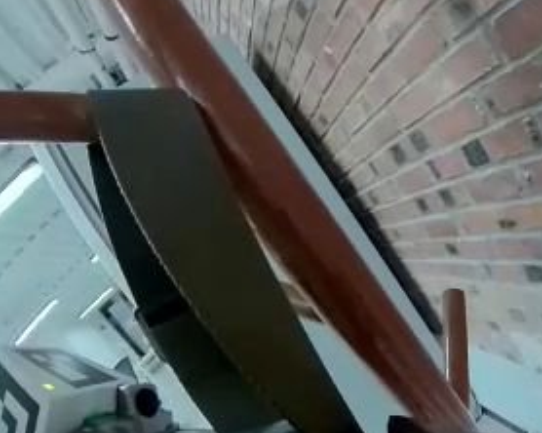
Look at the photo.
1. Is point (521, 361) less than 20 centimeters away from where the picture was taken?
Nope
2. How far do you reckon point (521, 361) is from point (266, 348)? Answer in cm.
As the crow flies, point (521, 361) to point (266, 348) is 78.6 centimeters.
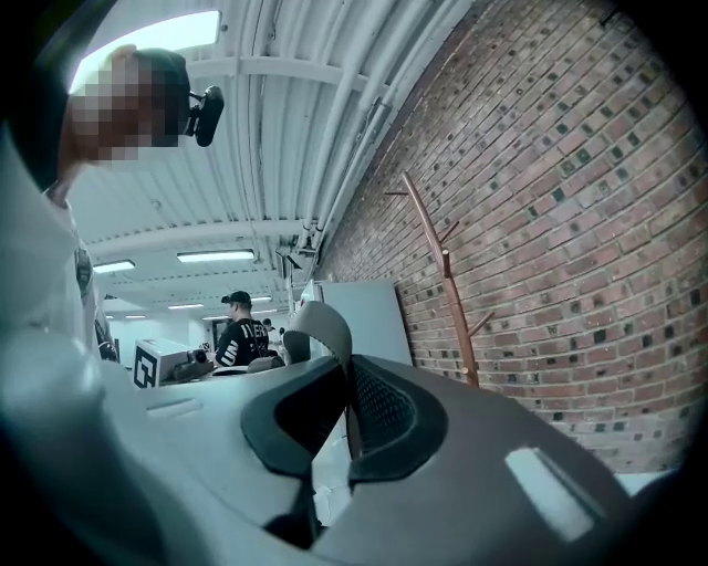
3. Is point (331, 189) less than 300 centimeters away from where the picture was taken?
Yep
4. How far do you reckon point (251, 148) is from point (331, 189)? Answer in cm.
As the crow flies, point (251, 148) to point (331, 189) is 91.2 centimeters.
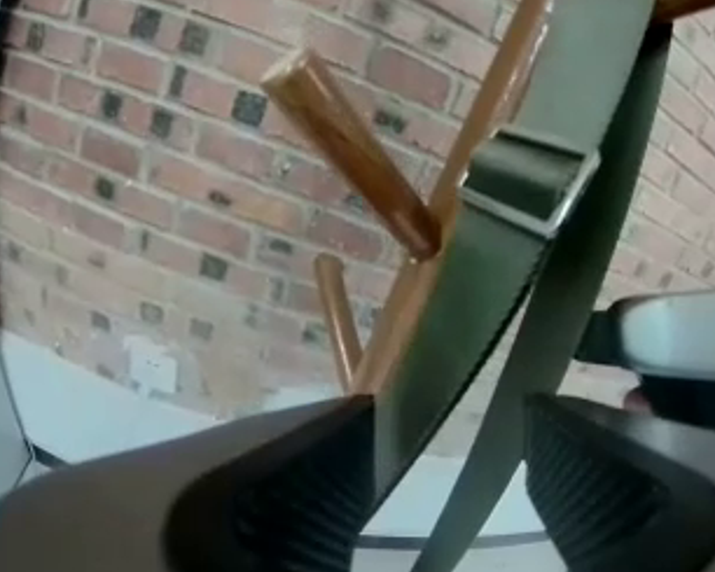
5. Is point (143, 187) less than 70 centimeters away from where the picture was taken?
Yep
6. How far do you reckon point (325, 29) is from point (286, 250)? Answer in cm.
As the crow flies, point (325, 29) to point (286, 250) is 30.5 centimeters.
